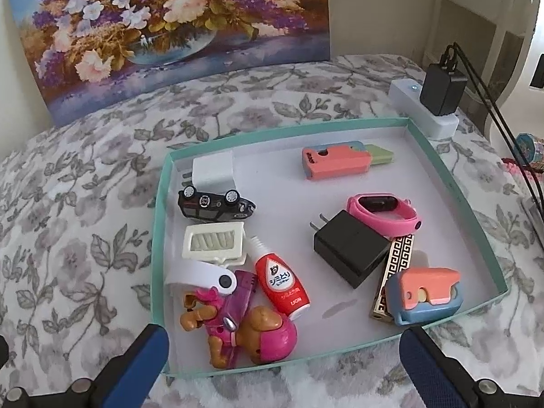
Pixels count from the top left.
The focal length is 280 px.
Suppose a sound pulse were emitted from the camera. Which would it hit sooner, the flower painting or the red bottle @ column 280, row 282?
the red bottle
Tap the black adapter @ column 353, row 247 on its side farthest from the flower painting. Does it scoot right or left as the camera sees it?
left
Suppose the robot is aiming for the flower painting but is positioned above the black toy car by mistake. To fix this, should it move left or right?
left
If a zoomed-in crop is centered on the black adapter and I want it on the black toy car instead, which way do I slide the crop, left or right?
left
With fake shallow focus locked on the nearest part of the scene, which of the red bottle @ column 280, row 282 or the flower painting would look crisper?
the red bottle
